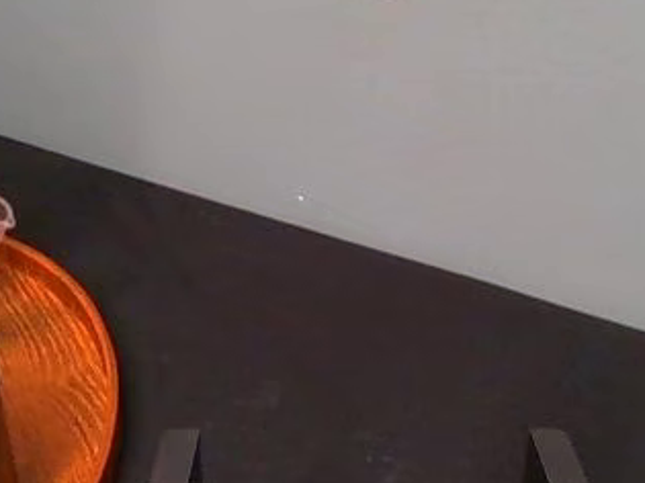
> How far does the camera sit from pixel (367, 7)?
40.4 cm
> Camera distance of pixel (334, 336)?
38.6 cm
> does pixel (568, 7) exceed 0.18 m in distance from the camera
Yes
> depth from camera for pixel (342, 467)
31.4 cm
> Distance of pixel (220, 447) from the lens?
32.1 cm
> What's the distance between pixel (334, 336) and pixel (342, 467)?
8.3 cm
